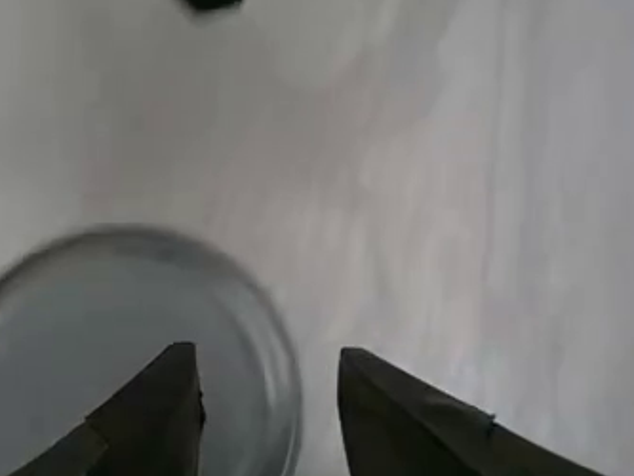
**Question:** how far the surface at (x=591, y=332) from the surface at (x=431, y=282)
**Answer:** around 4.5 cm

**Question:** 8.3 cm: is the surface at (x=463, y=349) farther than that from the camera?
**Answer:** yes

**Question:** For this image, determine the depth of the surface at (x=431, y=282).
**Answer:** around 18.7 cm

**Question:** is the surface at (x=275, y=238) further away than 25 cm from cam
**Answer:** no

